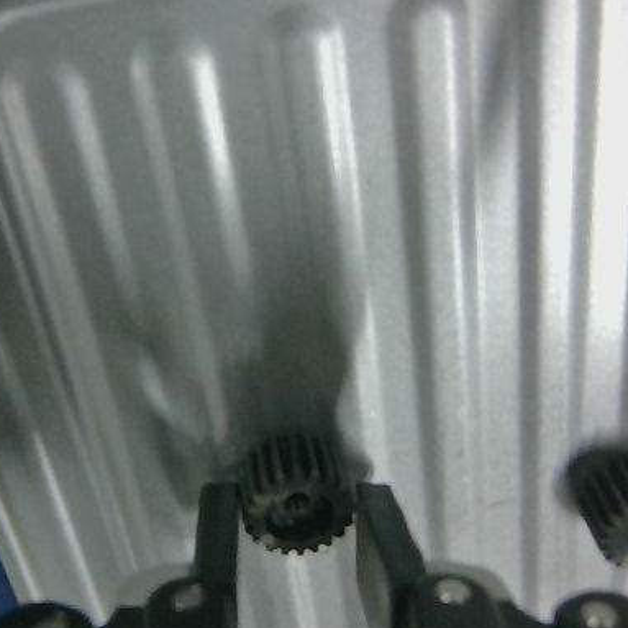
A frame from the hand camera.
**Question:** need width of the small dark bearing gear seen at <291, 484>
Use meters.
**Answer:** 0.021

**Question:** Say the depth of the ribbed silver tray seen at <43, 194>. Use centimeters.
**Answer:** 12.6

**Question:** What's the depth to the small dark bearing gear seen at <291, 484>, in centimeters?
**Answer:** 14.0

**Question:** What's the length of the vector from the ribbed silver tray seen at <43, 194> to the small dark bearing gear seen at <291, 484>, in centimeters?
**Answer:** 6.8

